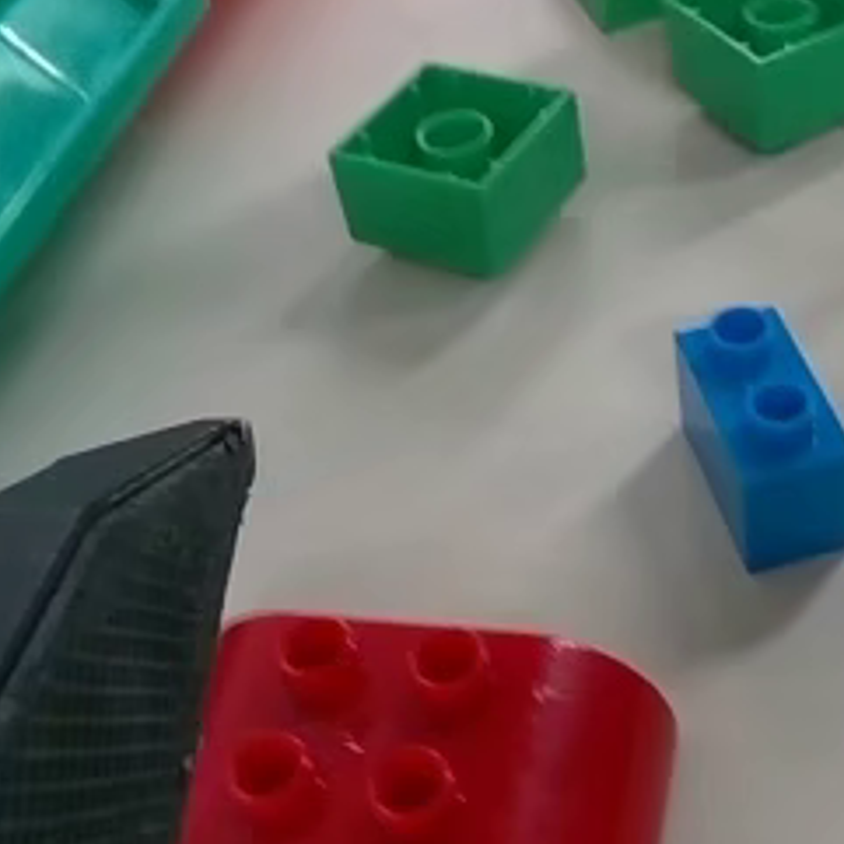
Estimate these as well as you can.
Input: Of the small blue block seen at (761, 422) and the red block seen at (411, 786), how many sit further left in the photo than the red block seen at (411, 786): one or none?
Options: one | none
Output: none
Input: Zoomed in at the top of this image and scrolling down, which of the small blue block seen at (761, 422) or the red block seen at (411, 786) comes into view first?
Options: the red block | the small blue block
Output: the small blue block
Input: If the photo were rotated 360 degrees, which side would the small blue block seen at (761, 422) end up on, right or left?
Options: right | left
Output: right
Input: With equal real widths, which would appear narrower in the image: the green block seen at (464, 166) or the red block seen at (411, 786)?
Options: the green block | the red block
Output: the green block
